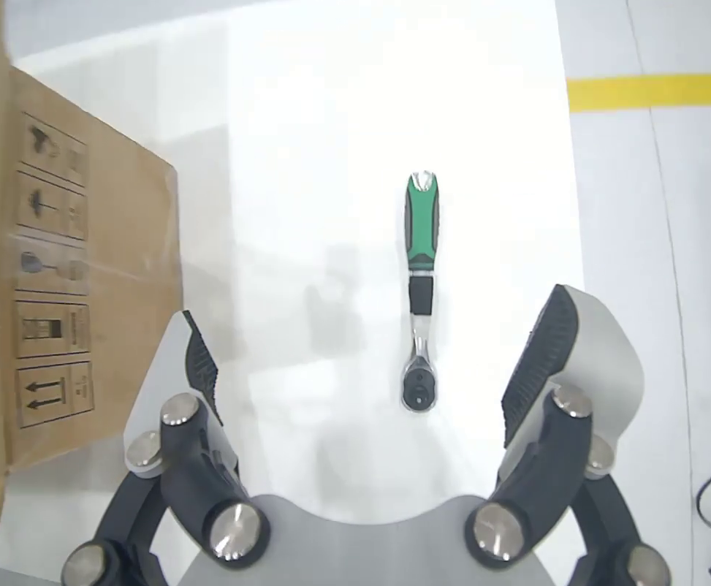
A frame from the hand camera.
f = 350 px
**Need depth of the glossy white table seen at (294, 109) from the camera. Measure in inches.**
13.2 inches

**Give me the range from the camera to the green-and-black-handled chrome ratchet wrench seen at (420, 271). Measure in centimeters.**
29.4 centimeters

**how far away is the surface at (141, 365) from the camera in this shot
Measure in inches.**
11.6 inches

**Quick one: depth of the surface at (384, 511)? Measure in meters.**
0.307 meters

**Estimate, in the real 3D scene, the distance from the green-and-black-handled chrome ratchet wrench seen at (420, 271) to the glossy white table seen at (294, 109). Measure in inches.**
7.9 inches

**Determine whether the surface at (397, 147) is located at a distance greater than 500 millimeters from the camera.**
no

